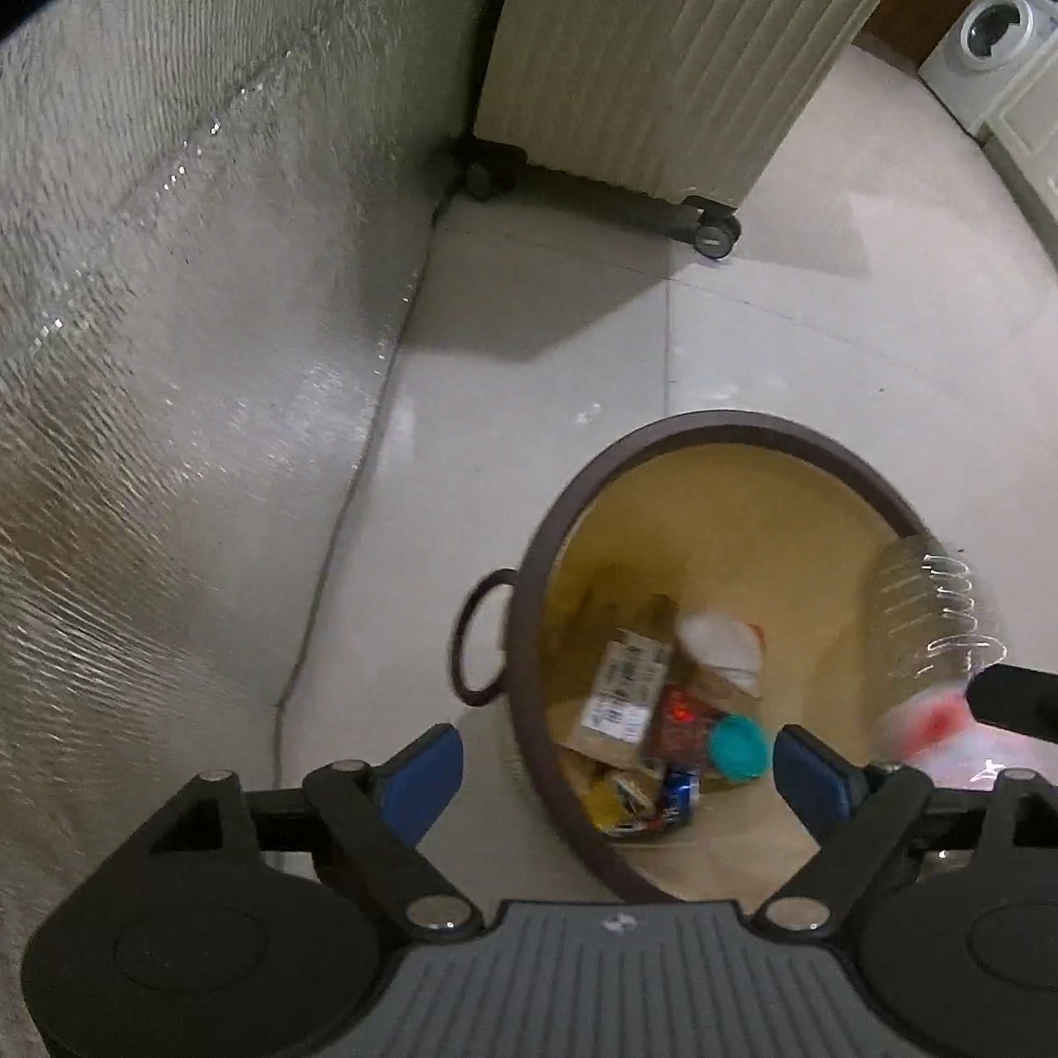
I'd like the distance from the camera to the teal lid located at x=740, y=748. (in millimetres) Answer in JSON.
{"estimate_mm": 428}

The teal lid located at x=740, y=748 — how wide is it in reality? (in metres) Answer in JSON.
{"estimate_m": 0.045}

